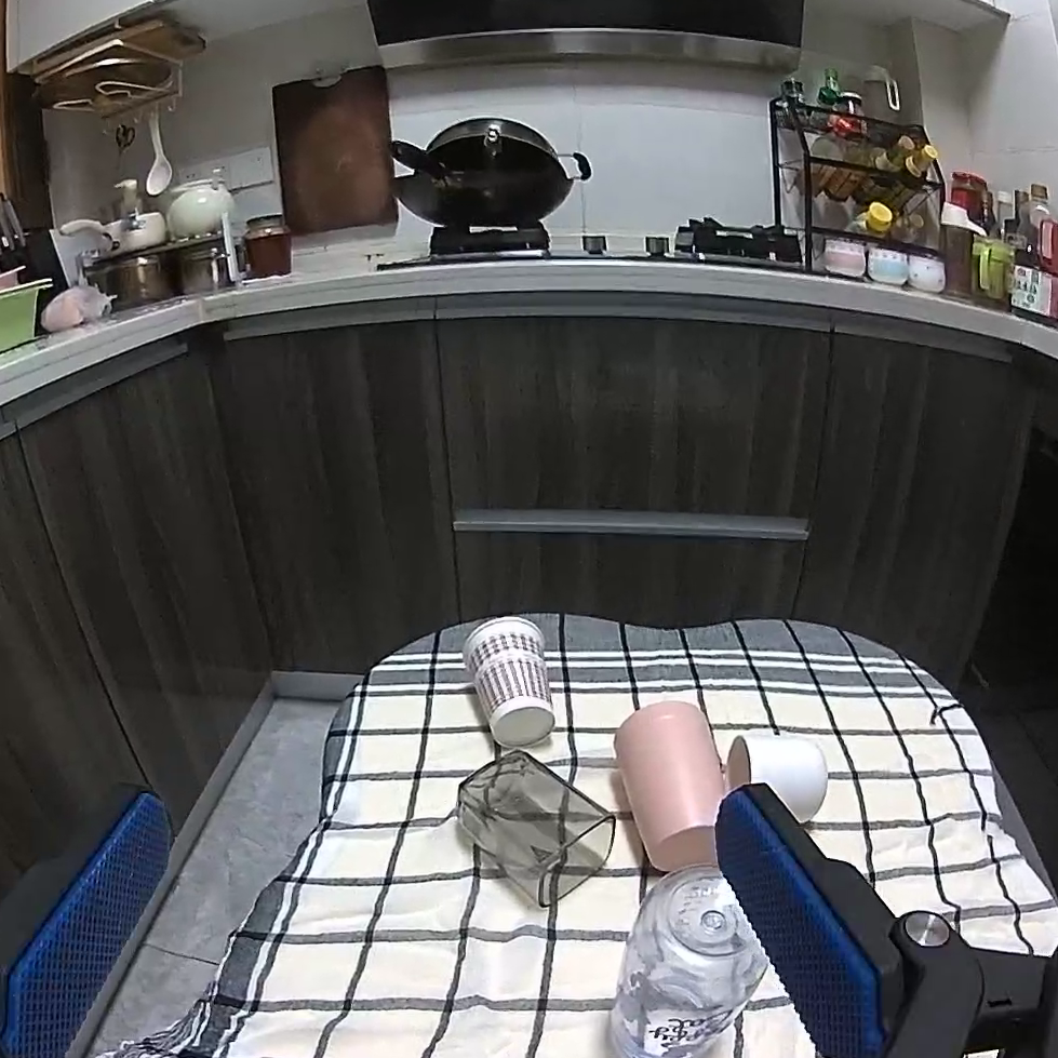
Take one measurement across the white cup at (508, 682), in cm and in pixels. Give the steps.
True span ≈ 6.1 cm
Edges: (474, 687), (548, 677)
Span in the image = sqrt((548 - 474)^2 + (687 - 677)^2) = 75 px
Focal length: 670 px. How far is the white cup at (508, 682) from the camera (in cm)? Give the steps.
Depth = focal length * true span / span in the image = 670 * 6.1 / 75 = 54.5 cm
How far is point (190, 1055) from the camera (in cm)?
31.0
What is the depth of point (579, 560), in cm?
106.3
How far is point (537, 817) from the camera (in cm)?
43.1
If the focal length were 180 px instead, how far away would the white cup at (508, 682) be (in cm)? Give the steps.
Depth = focal length * true span / span in the image = 180 * 6.1 / 75 = 14.6 cm
